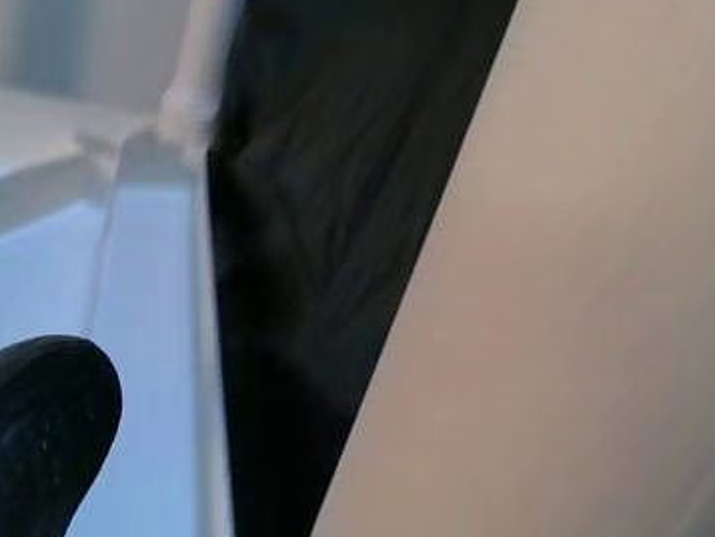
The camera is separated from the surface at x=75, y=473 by 8.2 cm.
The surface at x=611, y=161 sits 6.8 cm from the camera.
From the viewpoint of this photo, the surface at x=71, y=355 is 8.8 cm away.
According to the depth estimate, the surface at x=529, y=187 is 7.3 cm from the camera.
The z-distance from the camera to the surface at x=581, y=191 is 6.9 cm.
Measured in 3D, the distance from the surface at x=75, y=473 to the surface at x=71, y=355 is 1.4 cm.
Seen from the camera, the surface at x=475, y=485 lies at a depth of 7.3 cm.
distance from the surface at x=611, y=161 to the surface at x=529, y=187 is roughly 0.8 cm
